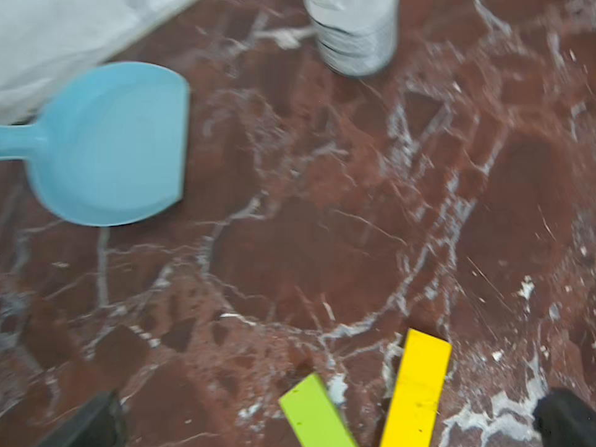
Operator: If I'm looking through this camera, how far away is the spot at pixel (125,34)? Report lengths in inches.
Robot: 17.5
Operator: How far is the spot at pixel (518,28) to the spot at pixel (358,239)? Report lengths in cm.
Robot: 23.2
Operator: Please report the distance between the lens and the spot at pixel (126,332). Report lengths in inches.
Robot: 14.2
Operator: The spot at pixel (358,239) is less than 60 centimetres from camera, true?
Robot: yes
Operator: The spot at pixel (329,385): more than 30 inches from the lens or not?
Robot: no
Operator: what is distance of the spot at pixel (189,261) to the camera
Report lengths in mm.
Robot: 362
